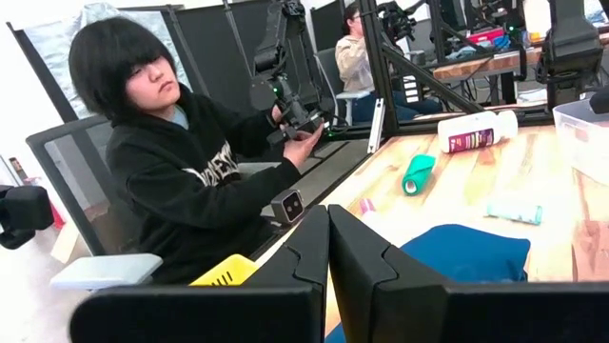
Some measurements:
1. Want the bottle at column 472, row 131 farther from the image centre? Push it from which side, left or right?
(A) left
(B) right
A
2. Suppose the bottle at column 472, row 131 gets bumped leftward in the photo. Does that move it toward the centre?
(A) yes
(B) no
A
